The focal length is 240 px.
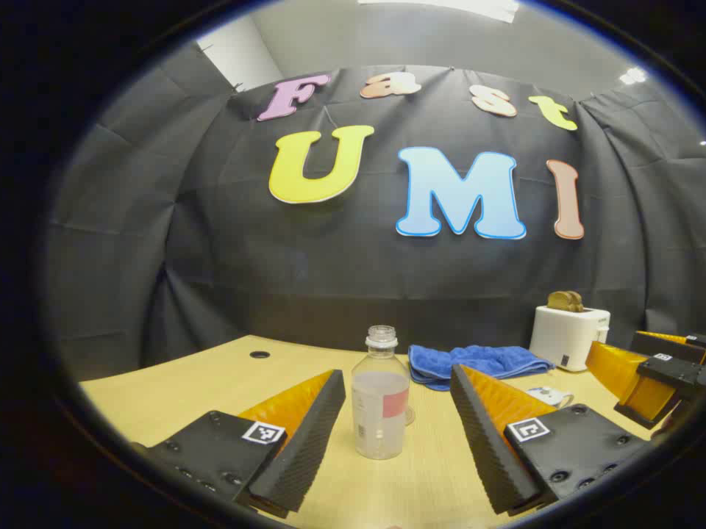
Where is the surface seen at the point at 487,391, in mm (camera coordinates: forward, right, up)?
(90, 66, -76)

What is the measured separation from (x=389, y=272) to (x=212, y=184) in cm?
81.0

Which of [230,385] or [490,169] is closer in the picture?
[230,385]

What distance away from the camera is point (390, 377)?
20.0 cm

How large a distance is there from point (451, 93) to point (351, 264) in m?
0.817

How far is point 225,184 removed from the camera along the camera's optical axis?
776 mm

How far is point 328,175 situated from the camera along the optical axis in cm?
67.0

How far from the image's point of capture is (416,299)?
58.9 cm

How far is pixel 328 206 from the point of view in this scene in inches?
25.89

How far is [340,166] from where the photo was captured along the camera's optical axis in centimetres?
65.9

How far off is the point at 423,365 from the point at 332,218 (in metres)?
0.490

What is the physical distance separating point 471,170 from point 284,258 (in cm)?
62.6

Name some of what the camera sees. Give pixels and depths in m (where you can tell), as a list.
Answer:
- white teapot (551, 397)
- wooden table (214, 381): 0.380 m

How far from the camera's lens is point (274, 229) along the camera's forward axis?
70.4 cm

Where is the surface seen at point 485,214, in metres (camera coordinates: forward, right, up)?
(0.553, 0.354, 0.157)

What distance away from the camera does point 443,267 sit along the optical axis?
57.7 cm

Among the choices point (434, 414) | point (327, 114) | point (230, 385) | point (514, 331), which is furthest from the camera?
point (327, 114)

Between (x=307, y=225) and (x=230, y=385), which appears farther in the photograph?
(x=307, y=225)
